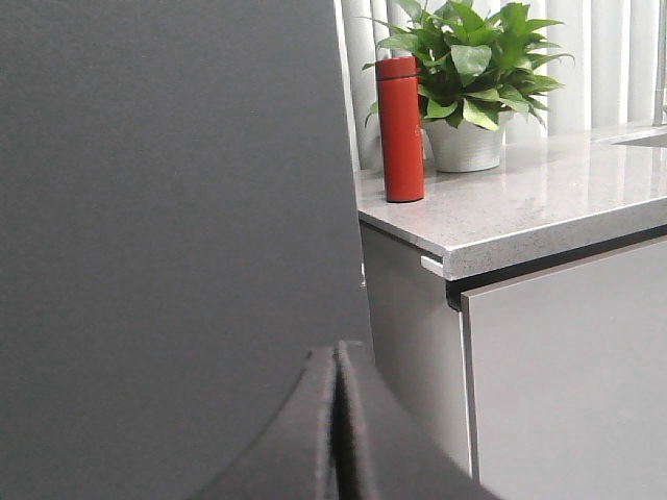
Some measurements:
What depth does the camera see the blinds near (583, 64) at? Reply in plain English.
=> From where the picture was taken, the blinds near (583, 64) is about 155.3 cm away.
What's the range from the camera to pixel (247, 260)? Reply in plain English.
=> The distance between the lens and pixel (247, 260) is 49.4 cm.
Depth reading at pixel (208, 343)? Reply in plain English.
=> In this image, the depth of pixel (208, 343) is roughly 49.2 cm.
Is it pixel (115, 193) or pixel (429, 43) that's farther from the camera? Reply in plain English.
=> For pixel (115, 193) versus pixel (429, 43), the deeper object is pixel (429, 43).
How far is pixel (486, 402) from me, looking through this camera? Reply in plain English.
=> Pixel (486, 402) lies at roughly 73.3 cm from the camera.
